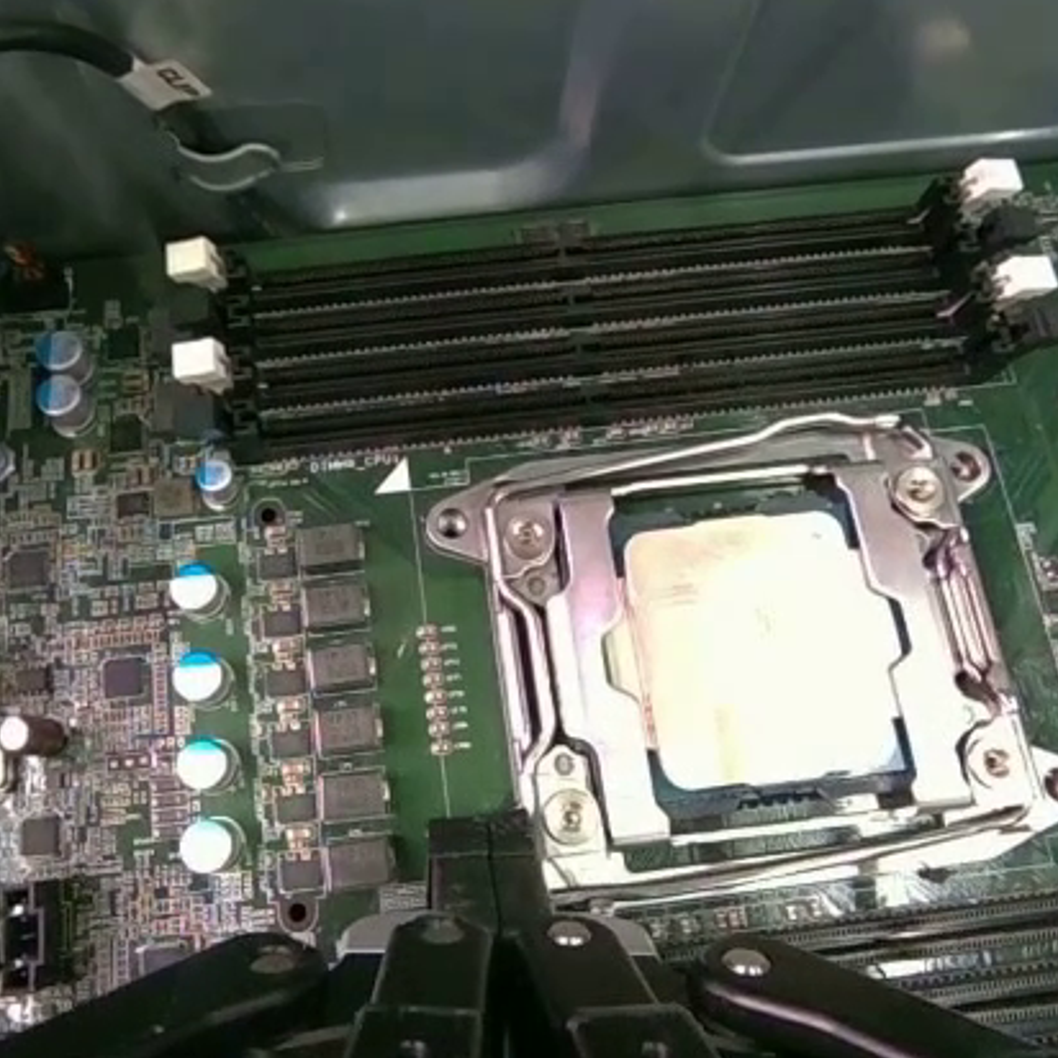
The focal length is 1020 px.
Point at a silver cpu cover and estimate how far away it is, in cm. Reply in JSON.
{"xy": [753, 676], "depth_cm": 16.5}
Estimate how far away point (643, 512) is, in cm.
18.3
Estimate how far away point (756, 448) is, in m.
0.184
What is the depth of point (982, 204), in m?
0.187
